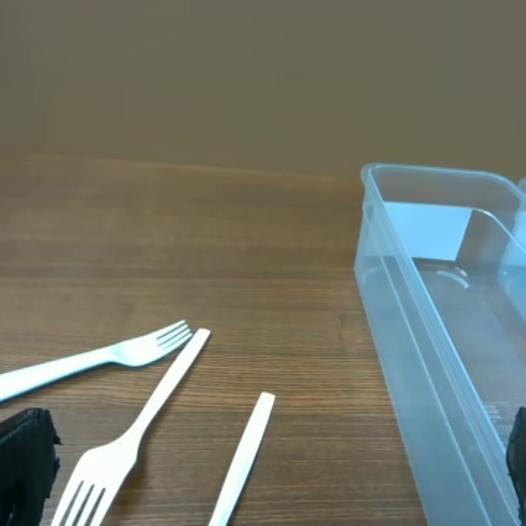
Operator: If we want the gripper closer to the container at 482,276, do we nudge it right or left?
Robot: Right
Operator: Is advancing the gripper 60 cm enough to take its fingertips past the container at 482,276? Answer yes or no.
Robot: Yes
